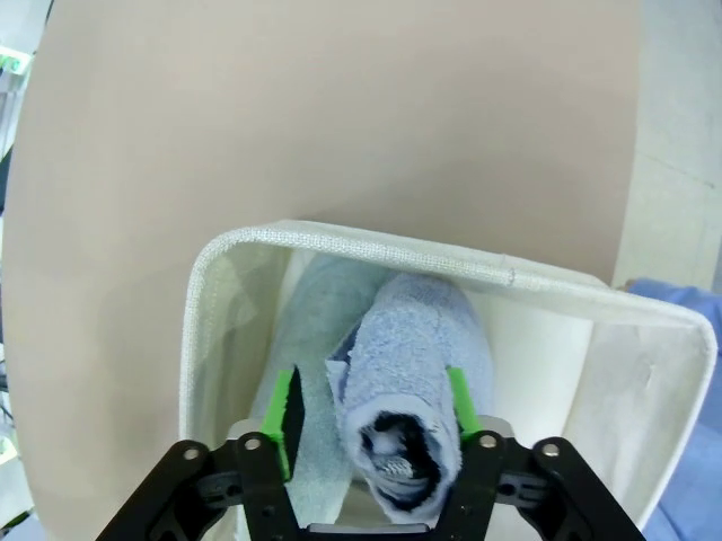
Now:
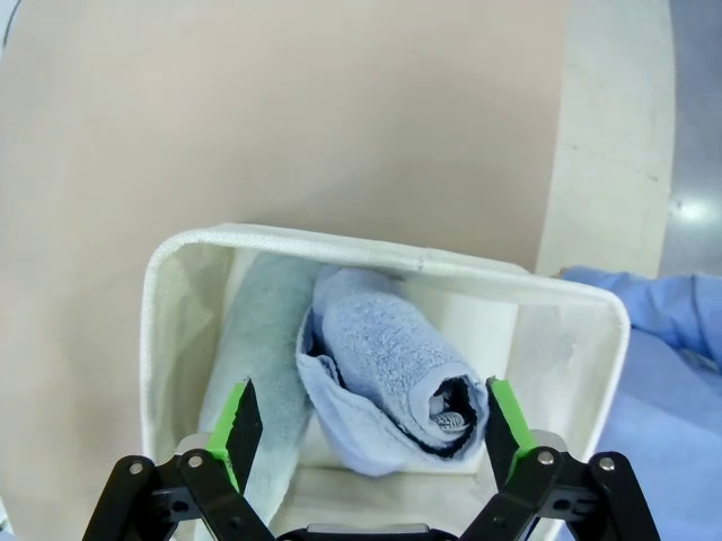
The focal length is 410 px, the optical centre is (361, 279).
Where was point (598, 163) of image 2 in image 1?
[657, 170]
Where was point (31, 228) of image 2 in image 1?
[71, 218]
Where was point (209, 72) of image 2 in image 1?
[265, 57]
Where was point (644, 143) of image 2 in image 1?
[702, 150]
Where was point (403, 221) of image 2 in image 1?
[475, 224]
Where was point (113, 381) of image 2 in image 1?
[153, 382]
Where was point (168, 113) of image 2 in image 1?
[221, 100]
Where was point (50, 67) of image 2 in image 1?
[93, 52]
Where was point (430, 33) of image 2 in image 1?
[503, 22]
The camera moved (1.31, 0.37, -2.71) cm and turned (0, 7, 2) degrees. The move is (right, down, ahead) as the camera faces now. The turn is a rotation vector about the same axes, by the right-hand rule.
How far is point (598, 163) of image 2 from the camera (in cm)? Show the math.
Match in image 1: (657, 170)
Lens distortion: too large to triangulate
Depth ≈ 120.7 cm
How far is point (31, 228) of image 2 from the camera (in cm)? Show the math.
Match in image 1: (71, 218)
Lens distortion: too large to triangulate
Depth ≈ 30.8 cm
